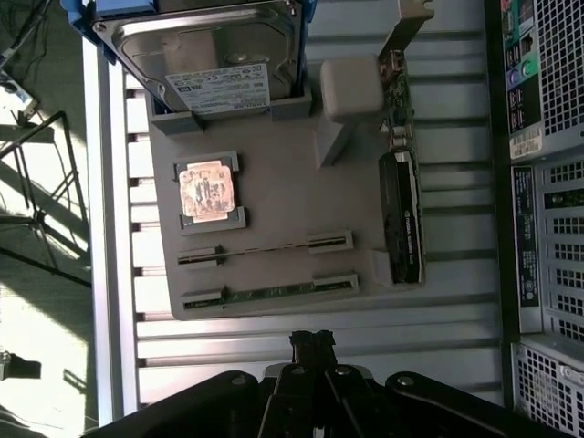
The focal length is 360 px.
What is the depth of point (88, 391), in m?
1.138
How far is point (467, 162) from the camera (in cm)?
32.0
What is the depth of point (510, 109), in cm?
30.0
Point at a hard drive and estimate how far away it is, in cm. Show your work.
Location: (210, 61)
Endpoints: (130, 71), (299, 53)
Apparent size = √((299 - 130)² + (71 - 53)²) = 170 px
Real size ≈ 10.1 cm
Depth = focal length · real size / apparent size = 360 · 10.1 / 170 = 21.4 cm
